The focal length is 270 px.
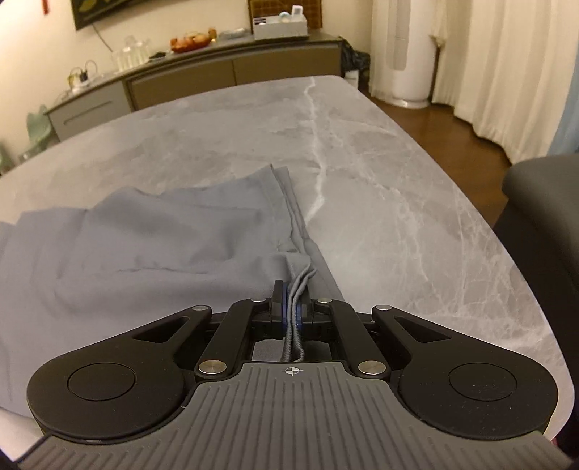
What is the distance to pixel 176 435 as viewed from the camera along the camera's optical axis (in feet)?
0.13

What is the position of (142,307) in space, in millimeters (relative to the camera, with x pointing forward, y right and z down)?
(163, -107, 47)

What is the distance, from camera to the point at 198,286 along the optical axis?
0.17 meters

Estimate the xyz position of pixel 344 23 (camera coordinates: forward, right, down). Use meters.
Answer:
(1.296, 0.318, -1.393)

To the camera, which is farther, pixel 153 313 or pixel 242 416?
pixel 153 313

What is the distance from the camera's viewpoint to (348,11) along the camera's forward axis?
122.6 centimetres

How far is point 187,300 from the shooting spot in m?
0.17

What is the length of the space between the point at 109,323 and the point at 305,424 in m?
0.18

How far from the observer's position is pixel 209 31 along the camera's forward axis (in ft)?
3.93

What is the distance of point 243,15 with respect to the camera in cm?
117.5

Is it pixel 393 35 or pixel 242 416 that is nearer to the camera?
pixel 242 416

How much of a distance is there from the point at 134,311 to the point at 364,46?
195.4 centimetres

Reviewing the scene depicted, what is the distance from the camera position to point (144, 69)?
3.501ft

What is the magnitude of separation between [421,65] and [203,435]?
5.731 feet

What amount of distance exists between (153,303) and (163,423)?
0.461 ft

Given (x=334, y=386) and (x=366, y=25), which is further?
(x=366, y=25)

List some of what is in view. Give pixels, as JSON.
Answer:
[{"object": "long sideboard", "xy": [203, 76]}, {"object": "grey marble table", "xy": [380, 174]}]

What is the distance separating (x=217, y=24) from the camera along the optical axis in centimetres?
118.3
